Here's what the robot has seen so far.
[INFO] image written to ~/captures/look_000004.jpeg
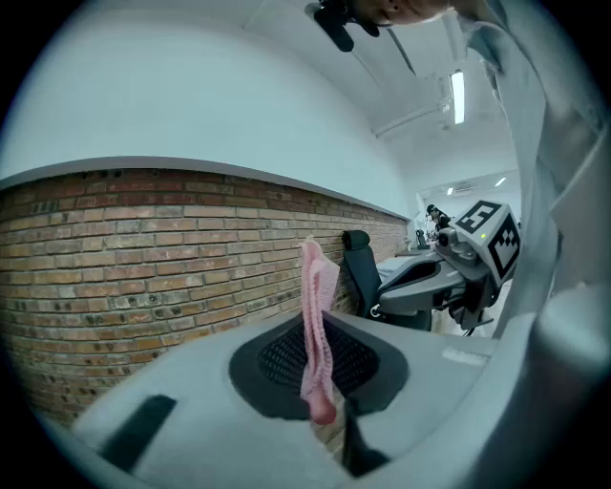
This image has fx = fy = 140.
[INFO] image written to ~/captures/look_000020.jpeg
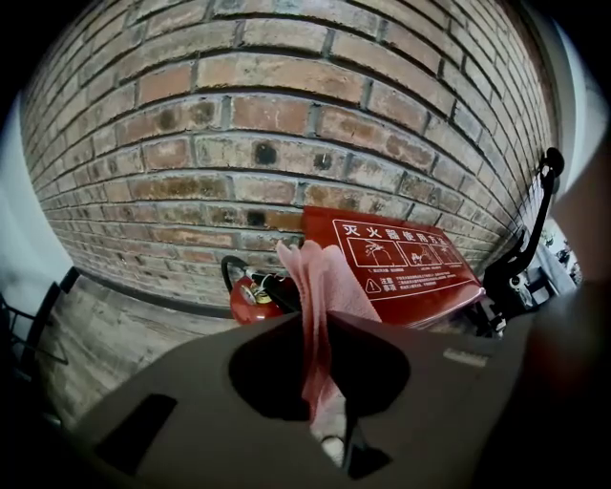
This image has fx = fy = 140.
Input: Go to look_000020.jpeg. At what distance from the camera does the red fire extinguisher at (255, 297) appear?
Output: About 0.20 m.
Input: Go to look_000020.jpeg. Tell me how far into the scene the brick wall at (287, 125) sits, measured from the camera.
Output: About 0.17 m.
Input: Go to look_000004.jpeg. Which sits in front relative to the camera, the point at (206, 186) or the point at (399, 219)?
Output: The point at (206, 186).
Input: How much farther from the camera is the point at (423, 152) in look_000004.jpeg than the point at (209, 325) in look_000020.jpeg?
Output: 1.93 m.
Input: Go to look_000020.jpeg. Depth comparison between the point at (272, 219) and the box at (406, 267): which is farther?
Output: The point at (272, 219).
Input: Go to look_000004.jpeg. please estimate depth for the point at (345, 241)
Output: About 1.24 m.
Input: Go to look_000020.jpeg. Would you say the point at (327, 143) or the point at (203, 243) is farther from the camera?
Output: The point at (203, 243).
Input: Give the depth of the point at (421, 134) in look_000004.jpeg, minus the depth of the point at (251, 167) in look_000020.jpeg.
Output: 1.88 m.
